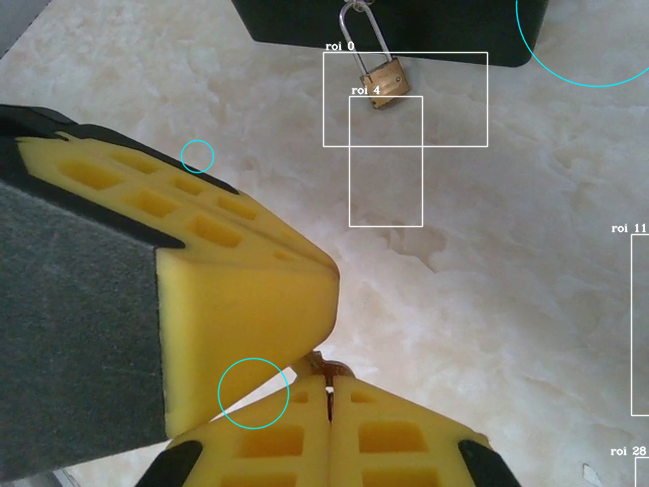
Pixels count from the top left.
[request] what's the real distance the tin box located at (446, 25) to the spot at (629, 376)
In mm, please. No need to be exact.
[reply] Around 246 mm, point to point.
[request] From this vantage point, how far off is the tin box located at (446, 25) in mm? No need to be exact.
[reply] It's 272 mm away.
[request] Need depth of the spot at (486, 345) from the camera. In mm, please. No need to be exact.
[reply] 241 mm or so.
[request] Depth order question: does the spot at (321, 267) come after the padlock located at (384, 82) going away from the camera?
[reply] nope
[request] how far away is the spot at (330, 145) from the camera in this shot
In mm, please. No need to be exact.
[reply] The depth is 310 mm.
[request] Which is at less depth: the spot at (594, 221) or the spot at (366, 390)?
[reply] The spot at (366, 390), it seems.
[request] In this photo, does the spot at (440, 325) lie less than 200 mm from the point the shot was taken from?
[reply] nope
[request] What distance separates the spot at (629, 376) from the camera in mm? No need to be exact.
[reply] 218 mm from the camera.
